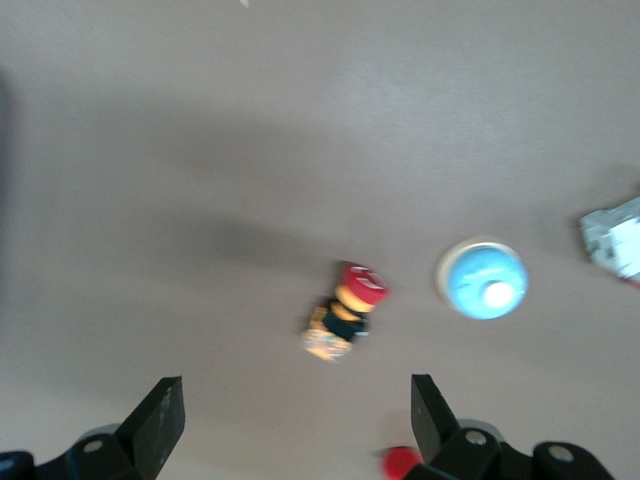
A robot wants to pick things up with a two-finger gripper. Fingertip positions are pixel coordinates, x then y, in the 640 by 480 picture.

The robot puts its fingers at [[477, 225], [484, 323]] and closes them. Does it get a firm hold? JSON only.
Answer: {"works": true}

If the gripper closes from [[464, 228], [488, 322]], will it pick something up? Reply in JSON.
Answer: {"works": true}

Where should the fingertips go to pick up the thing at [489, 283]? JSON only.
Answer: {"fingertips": [[439, 308], [519, 241]]}

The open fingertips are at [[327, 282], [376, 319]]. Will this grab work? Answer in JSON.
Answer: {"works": true}

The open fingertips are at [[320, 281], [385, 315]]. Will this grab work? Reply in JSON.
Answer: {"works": true}

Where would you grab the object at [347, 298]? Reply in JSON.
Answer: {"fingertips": [[314, 291], [374, 326]]}

